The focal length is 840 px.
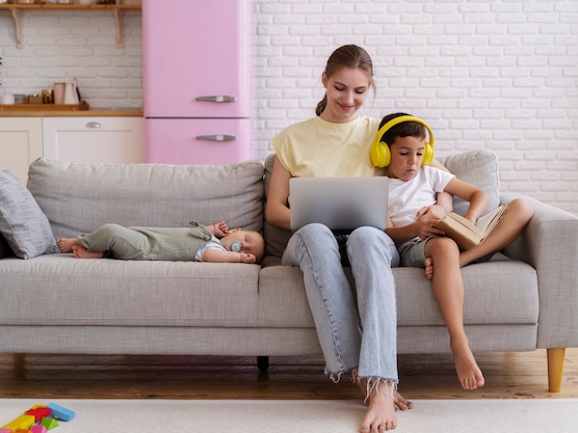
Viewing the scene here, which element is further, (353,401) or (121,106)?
(121,106)

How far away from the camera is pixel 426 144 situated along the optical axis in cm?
299

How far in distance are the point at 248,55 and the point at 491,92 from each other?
1.66 metres

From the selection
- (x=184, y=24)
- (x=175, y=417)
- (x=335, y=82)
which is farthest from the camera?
(x=184, y=24)

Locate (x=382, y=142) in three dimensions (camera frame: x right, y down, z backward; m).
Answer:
(0.33, -0.26, -2.98)

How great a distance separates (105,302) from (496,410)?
1260mm

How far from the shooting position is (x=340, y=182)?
261 centimetres

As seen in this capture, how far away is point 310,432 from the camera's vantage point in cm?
238

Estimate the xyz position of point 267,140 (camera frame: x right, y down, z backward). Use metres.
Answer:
(-0.14, -0.51, -5.71)

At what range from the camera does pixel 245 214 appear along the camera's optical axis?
127 inches

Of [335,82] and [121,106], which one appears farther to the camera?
[121,106]

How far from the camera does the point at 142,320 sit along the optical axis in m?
2.68

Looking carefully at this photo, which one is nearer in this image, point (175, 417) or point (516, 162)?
point (175, 417)

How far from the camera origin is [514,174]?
5709 millimetres

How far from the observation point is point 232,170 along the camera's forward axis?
333 cm

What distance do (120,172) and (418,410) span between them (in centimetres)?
152

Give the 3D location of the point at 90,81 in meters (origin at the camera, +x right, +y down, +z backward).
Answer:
(-1.35, -0.92, -5.76)

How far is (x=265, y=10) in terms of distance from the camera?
5638mm

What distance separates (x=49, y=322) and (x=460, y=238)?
4.38 feet

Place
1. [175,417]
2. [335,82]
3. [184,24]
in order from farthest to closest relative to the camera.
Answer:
[184,24] → [335,82] → [175,417]

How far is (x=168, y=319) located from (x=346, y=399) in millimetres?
618

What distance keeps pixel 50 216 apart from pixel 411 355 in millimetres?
1486

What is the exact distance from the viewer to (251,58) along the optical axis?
539cm
